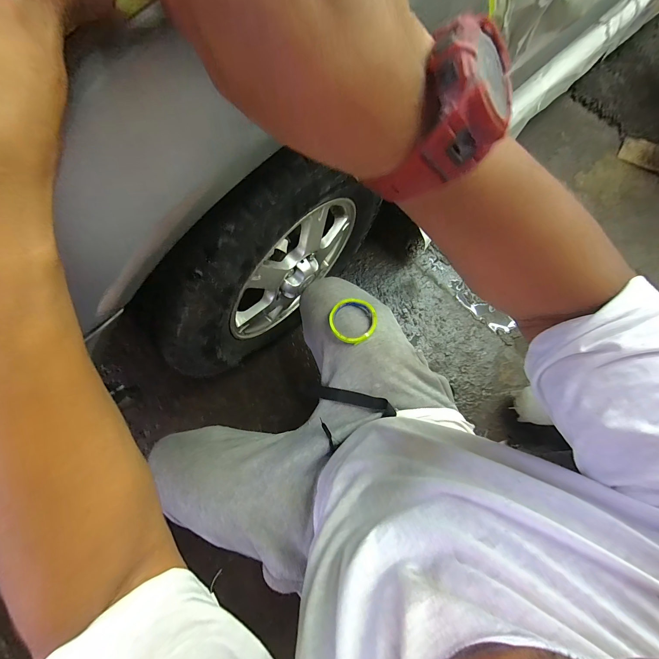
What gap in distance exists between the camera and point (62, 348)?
148mm

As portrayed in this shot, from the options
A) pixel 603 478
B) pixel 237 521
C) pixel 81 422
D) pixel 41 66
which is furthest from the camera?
pixel 237 521

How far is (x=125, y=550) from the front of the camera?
0.190 m

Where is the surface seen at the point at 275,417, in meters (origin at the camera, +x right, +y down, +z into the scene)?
(-0.157, 0.251, 0.855)

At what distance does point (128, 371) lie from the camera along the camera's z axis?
0.852 meters

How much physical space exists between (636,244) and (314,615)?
133.6cm

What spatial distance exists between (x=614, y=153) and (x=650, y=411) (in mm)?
1476

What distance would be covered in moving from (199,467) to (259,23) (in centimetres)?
57.8

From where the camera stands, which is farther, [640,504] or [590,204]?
[590,204]

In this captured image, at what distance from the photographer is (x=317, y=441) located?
53.2cm

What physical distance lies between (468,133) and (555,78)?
3.704ft

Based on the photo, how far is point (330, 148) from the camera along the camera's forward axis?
0.144m

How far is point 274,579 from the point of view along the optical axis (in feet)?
1.572

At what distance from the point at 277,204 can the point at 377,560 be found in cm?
39.8

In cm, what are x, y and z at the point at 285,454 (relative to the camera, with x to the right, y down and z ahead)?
(-8.0, 22.2, 53.3)

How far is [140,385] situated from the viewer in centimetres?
84.8

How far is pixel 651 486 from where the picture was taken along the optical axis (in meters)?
0.182

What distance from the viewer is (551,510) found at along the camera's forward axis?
0.217 metres

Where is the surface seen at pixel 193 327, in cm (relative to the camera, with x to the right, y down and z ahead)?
(-20.8, -0.4, 44.9)

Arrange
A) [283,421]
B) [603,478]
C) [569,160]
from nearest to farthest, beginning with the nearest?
[603,478] → [283,421] → [569,160]

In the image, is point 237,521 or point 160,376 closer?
point 237,521

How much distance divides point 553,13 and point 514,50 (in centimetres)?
7.3

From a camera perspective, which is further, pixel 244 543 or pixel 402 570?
pixel 244 543
